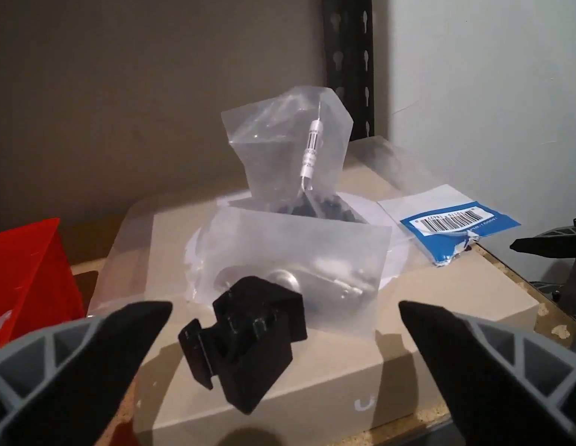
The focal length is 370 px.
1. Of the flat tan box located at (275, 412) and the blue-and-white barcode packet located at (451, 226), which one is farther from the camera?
The blue-and-white barcode packet
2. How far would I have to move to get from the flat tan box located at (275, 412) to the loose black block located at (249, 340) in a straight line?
3.3 centimetres
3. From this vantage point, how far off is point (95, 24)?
30.6 centimetres
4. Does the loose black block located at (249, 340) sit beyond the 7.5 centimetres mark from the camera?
Yes
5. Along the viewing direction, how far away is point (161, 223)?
26.0 centimetres
